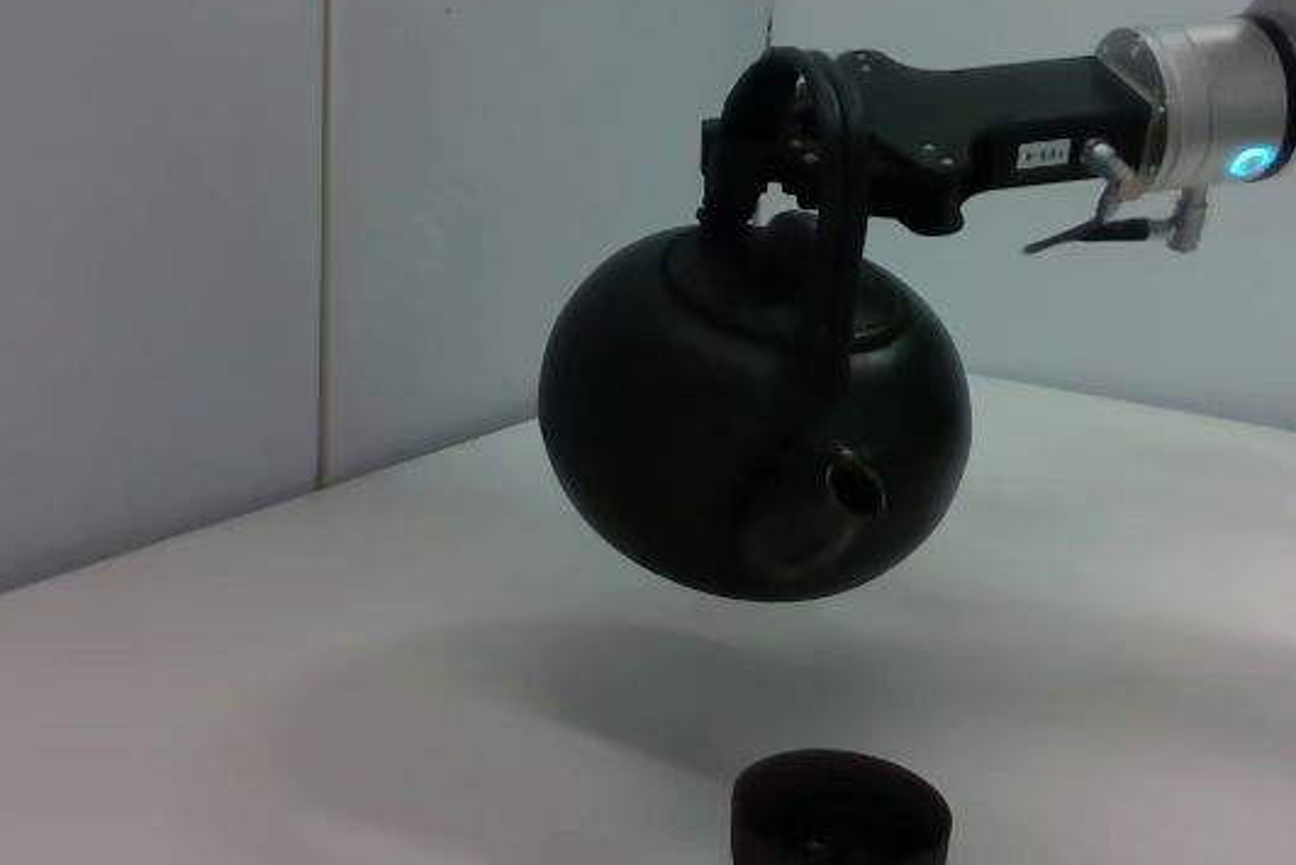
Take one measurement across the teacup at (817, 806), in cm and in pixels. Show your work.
True span ≈ 5.2 cm
Edges: (732, 806), (948, 806)
Span in the image = 948 - 732 = 216 px
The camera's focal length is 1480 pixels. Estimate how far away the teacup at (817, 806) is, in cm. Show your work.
Depth = focal length × true span / span in the image = 1480 × 5.2 / 216 = 35.6 cm
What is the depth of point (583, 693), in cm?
46.6
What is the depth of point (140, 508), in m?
0.575
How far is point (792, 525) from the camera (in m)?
0.374
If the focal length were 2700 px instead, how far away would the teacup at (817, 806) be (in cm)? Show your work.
Depth = focal length × true span / span in the image = 2700 × 5.2 / 216 = 65.0 cm
